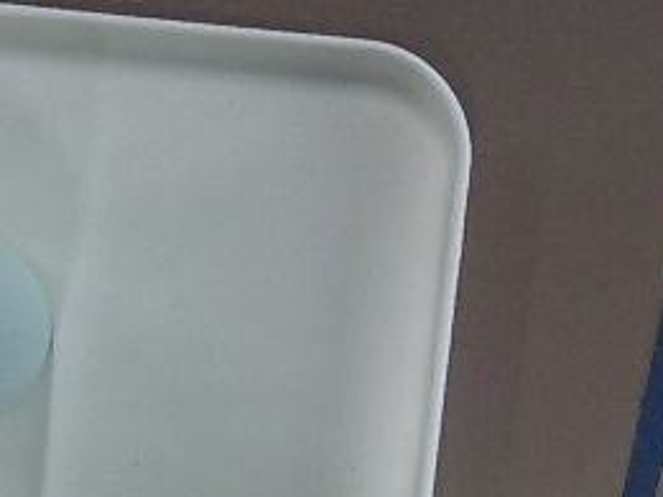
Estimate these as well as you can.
Need depth of the tray at (253, 261) from the camera. (Unit: cm) Round it. about 36cm
Judge whether the spot at pixel (335, 388) lies more than 20cm away from the camera. yep
From the camera, how far is the spot at pixel (177, 358) (cm)? Round it. about 36cm
How far apart, point to point, are the spot at pixel (488, 332) and the spot at pixel (322, 291) (cm)? Round it. about 5cm
What distance is the spot at pixel (521, 271) from the camera at (cm)? Round it. about 35cm
depth of the spot at pixel (322, 291)
(Unit: cm) Round it. about 36cm
